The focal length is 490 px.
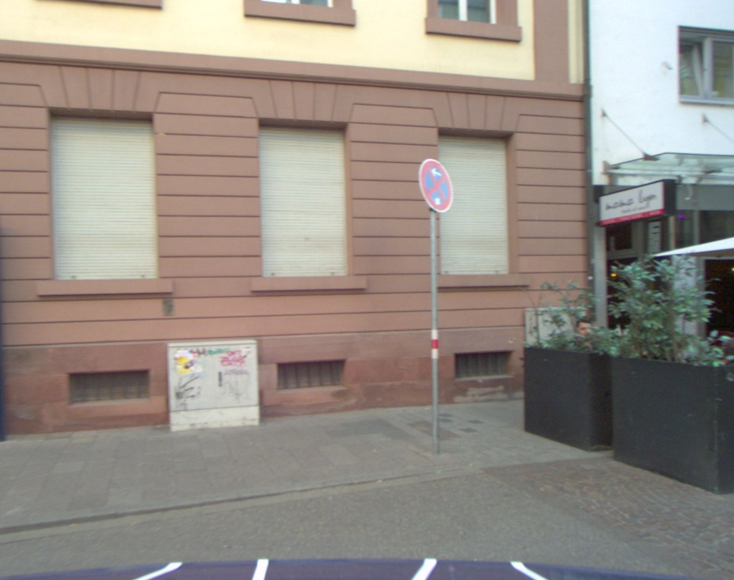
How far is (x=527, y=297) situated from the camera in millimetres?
8226

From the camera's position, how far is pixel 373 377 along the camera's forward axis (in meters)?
7.09

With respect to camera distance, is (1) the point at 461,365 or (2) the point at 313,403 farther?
(1) the point at 461,365

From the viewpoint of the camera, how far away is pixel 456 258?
8057 mm

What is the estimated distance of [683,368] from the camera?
4920mm

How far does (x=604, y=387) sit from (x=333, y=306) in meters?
3.27

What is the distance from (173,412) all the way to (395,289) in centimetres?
353

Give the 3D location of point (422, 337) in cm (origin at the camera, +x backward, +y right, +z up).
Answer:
(-745, 72, -69)

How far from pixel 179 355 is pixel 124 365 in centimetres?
70

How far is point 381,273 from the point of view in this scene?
23.7 ft

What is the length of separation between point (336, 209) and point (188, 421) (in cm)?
359

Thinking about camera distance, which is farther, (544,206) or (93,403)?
(544,206)

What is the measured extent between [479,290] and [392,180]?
207cm

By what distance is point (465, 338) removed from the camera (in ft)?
25.5

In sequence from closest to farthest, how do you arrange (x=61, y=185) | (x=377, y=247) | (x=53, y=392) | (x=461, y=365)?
(x=53, y=392) → (x=61, y=185) → (x=377, y=247) → (x=461, y=365)

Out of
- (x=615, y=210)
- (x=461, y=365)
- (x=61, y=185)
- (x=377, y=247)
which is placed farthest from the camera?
(x=615, y=210)

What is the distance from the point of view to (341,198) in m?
7.31

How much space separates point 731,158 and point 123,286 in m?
10.2

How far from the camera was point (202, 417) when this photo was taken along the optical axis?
19.1ft

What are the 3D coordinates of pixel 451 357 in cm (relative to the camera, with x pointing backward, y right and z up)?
(-759, 114, -100)

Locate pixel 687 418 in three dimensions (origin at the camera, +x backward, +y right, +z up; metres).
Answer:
(-4.59, 2.50, -1.05)

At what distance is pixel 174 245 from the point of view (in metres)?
6.07

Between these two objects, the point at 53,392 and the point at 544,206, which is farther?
the point at 544,206
